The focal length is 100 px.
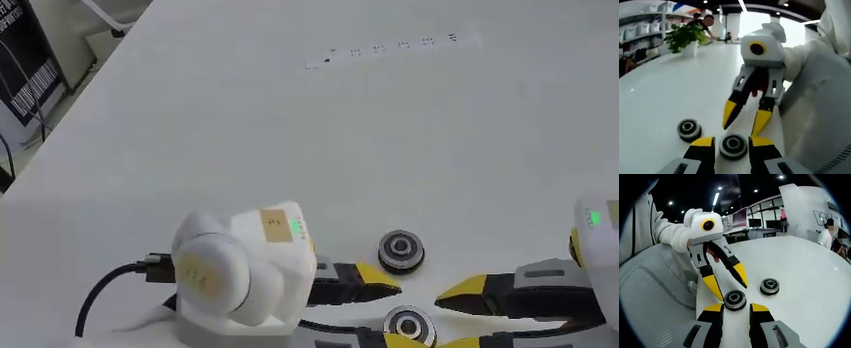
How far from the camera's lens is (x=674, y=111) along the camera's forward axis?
0.18m

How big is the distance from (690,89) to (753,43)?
0.741 feet

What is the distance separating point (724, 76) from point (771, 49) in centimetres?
24.7

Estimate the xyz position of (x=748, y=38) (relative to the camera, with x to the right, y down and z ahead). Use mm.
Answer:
(22, -76, 137)

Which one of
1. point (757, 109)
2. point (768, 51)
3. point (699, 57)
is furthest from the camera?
point (699, 57)

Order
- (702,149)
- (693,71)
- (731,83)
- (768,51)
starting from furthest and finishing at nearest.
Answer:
1. (693,71)
2. (731,83)
3. (768,51)
4. (702,149)

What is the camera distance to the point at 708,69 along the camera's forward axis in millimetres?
429

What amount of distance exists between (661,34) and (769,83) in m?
2.73

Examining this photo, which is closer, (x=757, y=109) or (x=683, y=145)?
(x=683, y=145)

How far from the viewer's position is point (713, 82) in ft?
1.04

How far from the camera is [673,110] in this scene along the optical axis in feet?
0.61

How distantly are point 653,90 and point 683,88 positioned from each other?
0.423ft

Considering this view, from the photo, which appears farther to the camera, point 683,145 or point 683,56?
point 683,56

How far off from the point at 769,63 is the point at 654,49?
261.5cm

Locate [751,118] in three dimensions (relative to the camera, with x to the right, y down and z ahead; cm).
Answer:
(3.4, 6.5, 18.9)

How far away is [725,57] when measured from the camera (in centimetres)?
65.8

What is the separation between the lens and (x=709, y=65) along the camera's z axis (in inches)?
19.14

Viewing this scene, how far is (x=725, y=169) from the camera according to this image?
95mm

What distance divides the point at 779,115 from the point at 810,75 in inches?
5.06

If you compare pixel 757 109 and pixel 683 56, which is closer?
pixel 757 109

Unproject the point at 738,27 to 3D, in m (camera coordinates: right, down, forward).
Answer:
(0.228, -3.129, 4.322)

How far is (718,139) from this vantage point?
0.461 feet

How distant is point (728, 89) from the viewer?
0.28m
